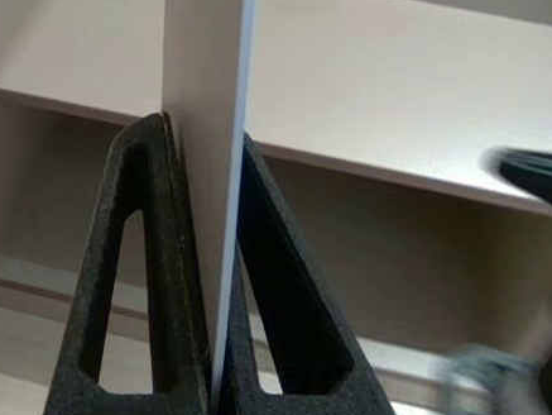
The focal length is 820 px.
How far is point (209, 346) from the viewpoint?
94 mm

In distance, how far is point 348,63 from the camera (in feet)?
3.990

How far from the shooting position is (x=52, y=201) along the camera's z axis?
1.318m

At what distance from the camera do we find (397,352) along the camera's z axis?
1.268m

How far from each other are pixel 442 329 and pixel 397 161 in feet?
1.236

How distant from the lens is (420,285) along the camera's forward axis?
137.9cm

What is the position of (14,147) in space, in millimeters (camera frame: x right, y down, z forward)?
(-375, -87, 1143)

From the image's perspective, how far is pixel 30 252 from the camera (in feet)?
4.039

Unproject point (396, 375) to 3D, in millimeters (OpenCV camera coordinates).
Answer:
(158, 232, 1226)

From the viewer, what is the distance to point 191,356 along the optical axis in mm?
92

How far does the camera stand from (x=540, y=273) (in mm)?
1229

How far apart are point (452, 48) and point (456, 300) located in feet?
1.271

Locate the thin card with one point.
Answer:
(214, 94)
